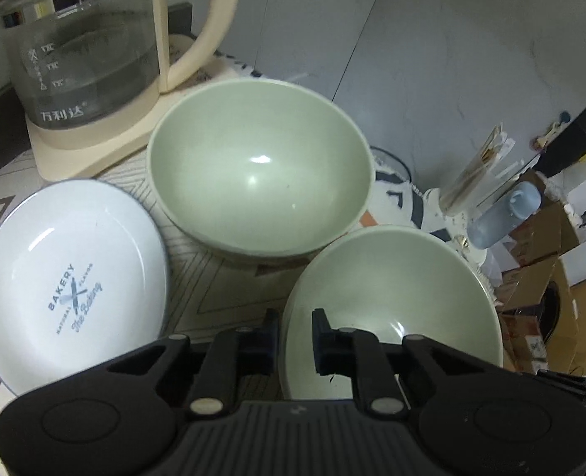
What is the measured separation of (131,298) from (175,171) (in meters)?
0.097

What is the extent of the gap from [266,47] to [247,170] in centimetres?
42.8

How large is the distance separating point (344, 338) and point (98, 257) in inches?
7.64

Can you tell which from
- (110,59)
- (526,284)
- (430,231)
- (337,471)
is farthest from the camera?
(526,284)

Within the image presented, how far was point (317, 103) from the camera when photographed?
22.4 centimetres

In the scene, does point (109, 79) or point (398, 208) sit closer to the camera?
point (109, 79)

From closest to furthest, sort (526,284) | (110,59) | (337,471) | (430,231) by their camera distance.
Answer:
(337,471) < (110,59) < (430,231) < (526,284)

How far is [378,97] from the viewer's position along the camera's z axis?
831 mm

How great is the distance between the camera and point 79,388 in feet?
0.181

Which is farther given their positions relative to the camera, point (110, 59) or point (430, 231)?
point (430, 231)

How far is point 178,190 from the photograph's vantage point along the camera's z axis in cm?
21.2

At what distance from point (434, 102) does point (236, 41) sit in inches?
21.25

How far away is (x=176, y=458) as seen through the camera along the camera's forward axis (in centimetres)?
4.2

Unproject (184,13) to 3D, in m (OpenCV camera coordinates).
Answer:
(-0.152, -0.313, 0.326)

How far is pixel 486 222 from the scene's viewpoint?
57.4 centimetres

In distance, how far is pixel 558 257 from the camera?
2.063ft

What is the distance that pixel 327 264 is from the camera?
17.2cm

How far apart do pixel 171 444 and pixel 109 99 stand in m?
0.238

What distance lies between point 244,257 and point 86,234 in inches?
5.59

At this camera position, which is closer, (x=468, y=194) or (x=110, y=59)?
(x=110, y=59)

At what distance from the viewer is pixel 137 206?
0.648 feet

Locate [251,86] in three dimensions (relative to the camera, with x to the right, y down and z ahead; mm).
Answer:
(-32, -118, 218)

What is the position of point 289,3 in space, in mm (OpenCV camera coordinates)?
(-9, -450, 467)
